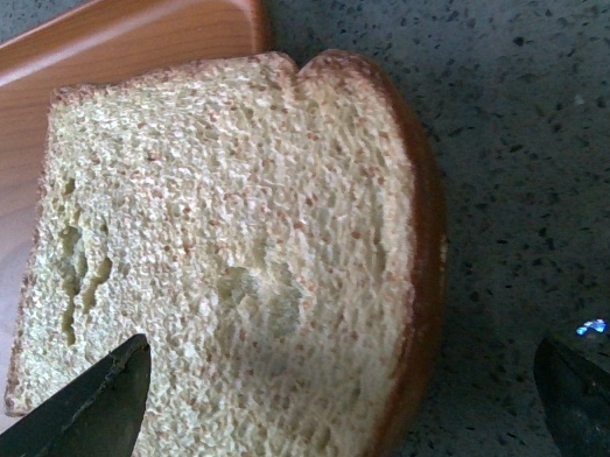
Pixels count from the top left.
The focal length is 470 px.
The full slice located at [223, 274] appears at a camera distance of 10.9 cm.
In camera coordinates, the surface at [334, 278] has a depth of 9.4 cm.
The photo places the surface at [594, 294] at a depth of 10.8 cm.
In this image, the depth of the surface at [560, 254] is roughly 11.2 cm.
